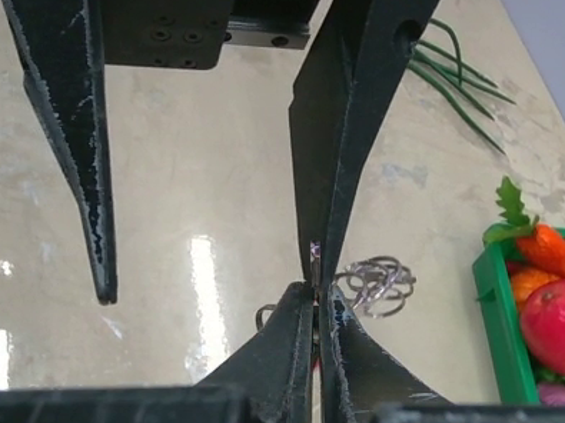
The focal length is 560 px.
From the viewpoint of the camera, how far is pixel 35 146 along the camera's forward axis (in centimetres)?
55.4

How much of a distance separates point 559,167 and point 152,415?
29.31 inches

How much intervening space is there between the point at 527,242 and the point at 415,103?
0.25 meters

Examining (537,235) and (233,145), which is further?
(233,145)

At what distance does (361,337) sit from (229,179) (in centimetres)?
48.4

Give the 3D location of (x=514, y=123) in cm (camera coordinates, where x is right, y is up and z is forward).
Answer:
(29.8, 11.3, 70.6)

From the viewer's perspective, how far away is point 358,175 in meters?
0.16

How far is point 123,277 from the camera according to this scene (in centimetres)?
50.4

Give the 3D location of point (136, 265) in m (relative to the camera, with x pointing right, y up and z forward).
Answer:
(-0.130, -0.048, 0.512)

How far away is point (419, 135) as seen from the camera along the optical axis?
662 mm

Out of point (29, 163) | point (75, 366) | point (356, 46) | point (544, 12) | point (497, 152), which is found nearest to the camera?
point (356, 46)

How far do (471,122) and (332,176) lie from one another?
0.58 m

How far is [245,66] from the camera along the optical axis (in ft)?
2.16

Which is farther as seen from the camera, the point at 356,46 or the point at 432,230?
the point at 432,230

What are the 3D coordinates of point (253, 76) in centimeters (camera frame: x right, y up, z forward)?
(-3.2, 15.5, 65.6)

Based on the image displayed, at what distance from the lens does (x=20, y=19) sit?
12.0cm

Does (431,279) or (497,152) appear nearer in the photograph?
(431,279)

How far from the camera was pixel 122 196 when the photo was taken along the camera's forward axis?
0.55 meters

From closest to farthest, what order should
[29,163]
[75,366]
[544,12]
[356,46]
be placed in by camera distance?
[356,46], [75,366], [29,163], [544,12]

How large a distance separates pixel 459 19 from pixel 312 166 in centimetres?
71.4

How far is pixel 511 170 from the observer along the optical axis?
0.66 meters

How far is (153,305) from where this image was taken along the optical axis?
0.50 metres

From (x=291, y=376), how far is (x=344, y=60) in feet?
0.30
